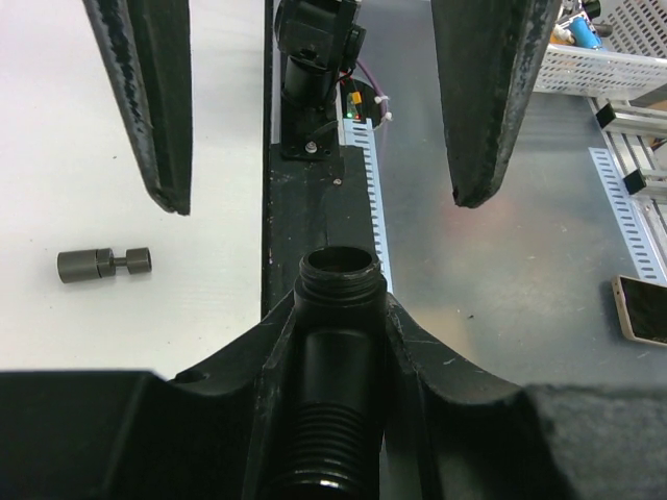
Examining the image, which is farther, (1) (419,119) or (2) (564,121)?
(2) (564,121)

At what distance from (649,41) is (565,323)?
544 millimetres

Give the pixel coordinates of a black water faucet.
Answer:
(334, 344)

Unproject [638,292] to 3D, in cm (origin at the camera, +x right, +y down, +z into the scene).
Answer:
(36.0, 5.0, 48.4)

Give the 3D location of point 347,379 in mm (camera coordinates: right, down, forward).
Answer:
(2, 29, 91)

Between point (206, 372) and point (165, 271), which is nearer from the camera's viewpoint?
point (206, 372)

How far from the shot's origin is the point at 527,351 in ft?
1.42

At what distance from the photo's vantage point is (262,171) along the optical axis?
1.509 feet

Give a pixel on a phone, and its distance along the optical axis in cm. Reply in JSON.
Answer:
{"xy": [643, 309], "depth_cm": 47.5}

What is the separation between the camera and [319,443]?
8.1 cm

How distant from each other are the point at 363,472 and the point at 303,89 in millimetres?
454

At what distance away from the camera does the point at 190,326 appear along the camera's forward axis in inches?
14.55

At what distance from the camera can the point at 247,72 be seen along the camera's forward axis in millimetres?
520

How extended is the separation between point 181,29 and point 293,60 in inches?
15.71

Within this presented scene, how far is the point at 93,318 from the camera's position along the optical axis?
35.4 cm

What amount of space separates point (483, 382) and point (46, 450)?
6.2 centimetres

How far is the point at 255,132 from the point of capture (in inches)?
18.96

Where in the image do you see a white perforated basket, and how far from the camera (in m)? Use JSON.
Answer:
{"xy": [599, 68], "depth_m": 0.584}

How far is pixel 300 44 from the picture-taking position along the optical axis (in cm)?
39.9

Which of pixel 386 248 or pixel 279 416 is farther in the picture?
pixel 386 248
